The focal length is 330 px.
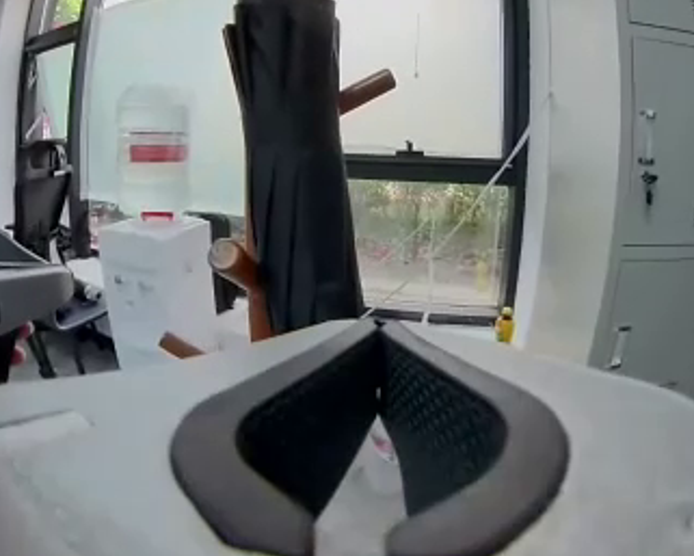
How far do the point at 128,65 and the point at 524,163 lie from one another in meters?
2.15

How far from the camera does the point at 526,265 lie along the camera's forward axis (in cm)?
111.7

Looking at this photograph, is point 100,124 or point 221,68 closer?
point 221,68

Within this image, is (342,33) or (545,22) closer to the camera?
(545,22)

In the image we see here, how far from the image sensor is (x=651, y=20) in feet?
1.08

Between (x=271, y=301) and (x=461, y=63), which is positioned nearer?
(x=271, y=301)

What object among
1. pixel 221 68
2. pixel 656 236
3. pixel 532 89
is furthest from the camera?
pixel 221 68

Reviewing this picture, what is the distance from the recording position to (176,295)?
1072 mm

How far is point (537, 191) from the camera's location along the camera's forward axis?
97.4 cm

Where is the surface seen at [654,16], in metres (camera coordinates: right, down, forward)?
(0.595, -0.446, 0.325)

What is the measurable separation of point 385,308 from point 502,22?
1.32 meters

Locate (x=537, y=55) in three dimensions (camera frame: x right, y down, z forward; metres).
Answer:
(0.663, -0.728, 0.827)

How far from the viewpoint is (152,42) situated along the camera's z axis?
1368mm

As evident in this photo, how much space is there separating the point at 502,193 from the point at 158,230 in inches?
50.26

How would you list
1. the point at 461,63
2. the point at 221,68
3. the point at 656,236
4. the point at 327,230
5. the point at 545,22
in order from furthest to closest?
the point at 221,68 → the point at 461,63 → the point at 545,22 → the point at 656,236 → the point at 327,230

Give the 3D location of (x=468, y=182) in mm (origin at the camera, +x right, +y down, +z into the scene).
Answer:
(476, -355, 1192)

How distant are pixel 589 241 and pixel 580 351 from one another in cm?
25.0

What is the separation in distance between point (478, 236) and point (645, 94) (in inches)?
36.32

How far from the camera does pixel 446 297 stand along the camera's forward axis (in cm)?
145.1

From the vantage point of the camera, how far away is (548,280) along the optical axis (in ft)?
2.89

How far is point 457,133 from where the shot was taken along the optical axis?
3.752 feet

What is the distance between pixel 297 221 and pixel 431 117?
1.18 meters

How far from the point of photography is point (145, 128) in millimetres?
889
